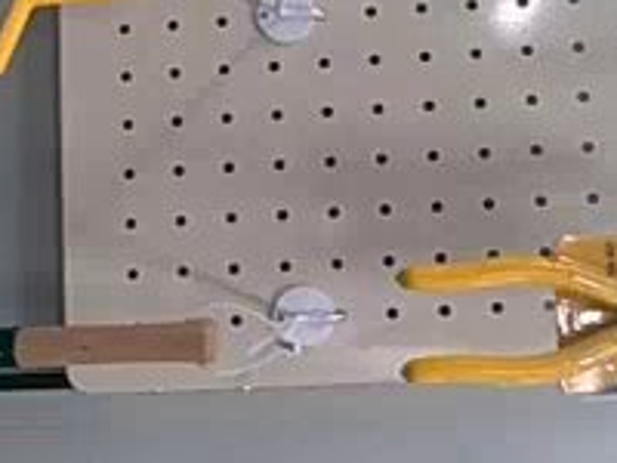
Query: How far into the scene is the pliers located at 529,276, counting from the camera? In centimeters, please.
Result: 29.7 cm
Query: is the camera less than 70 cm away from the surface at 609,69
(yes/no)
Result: yes
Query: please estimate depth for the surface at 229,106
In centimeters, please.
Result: 38.5 cm
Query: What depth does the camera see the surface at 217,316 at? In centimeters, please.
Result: 37.5 cm
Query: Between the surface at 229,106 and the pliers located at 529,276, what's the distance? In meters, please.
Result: 0.188 m
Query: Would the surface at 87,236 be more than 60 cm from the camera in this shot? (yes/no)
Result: no
